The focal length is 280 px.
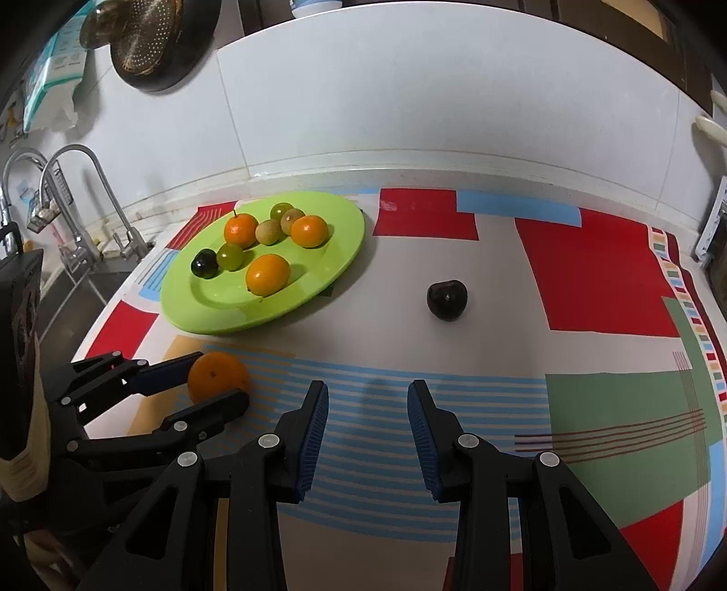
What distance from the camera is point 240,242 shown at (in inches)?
10.40

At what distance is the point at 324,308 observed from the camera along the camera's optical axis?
0.214m

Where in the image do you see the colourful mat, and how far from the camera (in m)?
(590, 273), 0.206 m

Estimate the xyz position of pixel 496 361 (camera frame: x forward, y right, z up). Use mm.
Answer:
(166, 84, -32)

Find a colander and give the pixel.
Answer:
[146,41]

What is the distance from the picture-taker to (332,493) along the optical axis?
4.93 inches

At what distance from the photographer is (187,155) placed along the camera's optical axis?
12.51 inches

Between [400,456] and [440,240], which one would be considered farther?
[440,240]

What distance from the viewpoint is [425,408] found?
0.095m

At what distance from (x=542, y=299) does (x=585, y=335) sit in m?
0.047

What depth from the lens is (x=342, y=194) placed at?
31.0 centimetres

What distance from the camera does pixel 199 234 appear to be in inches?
11.67

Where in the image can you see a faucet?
(75, 229)

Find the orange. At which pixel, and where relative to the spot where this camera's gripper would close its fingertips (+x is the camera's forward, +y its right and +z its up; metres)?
(216,377), offset (0.015, -0.090, -0.001)

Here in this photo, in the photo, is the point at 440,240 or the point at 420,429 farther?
the point at 440,240

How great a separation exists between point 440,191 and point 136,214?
0.576 metres

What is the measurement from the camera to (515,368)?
16.1 centimetres

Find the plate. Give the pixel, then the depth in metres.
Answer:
(218, 313), 0.208 metres

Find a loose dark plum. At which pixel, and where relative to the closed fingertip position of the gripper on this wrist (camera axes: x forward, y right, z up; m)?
[447,299], offset (0.050, 0.052, 0.045)

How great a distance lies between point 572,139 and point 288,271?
0.340 metres

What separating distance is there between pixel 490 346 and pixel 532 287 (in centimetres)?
7.7

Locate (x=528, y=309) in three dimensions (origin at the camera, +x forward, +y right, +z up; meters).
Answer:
(0.190, 0.124, 0.003)

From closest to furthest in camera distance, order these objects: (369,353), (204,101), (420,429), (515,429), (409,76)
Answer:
(420,429) → (515,429) → (369,353) → (409,76) → (204,101)
